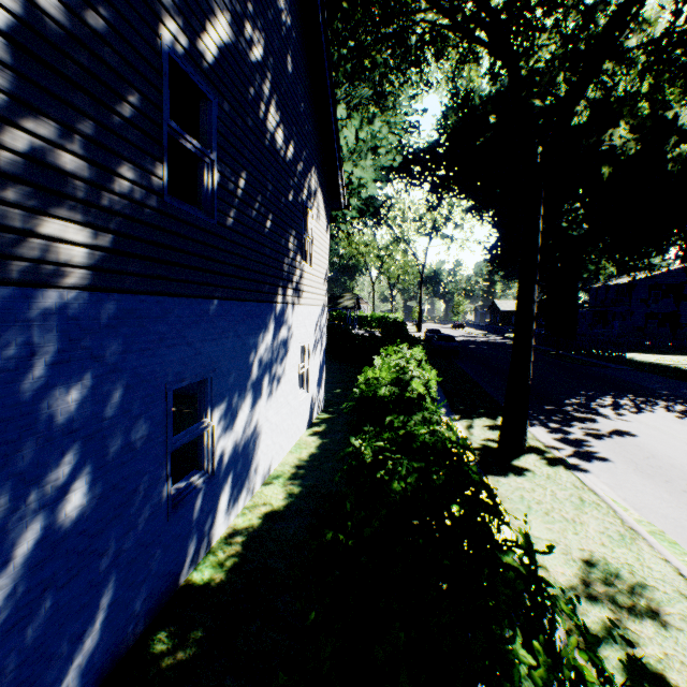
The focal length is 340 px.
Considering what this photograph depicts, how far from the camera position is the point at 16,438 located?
2295mm

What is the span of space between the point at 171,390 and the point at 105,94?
2.75 meters

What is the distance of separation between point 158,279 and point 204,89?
2483 mm

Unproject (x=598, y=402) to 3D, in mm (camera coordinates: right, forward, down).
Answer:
(10594, 14273, 2431)

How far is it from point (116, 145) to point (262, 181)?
323 cm

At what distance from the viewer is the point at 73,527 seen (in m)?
2.74

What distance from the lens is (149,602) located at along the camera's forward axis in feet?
12.1

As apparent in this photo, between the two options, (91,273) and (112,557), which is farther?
(112,557)

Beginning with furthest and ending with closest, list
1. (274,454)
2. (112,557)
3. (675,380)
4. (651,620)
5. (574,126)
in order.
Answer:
1. (574,126)
2. (675,380)
3. (274,454)
4. (651,620)
5. (112,557)

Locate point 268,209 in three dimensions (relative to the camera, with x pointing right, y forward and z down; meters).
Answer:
(-1.36, 6.28, -2.44)

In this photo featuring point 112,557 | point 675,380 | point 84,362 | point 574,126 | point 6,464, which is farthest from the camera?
point 574,126

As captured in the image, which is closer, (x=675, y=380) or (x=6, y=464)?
(x=6, y=464)

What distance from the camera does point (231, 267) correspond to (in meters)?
5.03

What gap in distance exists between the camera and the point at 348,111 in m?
15.2

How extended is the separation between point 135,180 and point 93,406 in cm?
206

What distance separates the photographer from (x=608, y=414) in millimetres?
12438

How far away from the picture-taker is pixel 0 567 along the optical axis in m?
2.24

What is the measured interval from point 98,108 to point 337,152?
8293 millimetres

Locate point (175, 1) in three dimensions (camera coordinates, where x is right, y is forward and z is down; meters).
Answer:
(-1.75, 3.57, -3.56)

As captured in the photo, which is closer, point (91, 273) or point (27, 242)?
point (27, 242)

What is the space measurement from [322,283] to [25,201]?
869 cm

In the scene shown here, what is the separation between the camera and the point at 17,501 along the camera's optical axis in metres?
2.32

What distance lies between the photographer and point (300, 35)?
7.45m
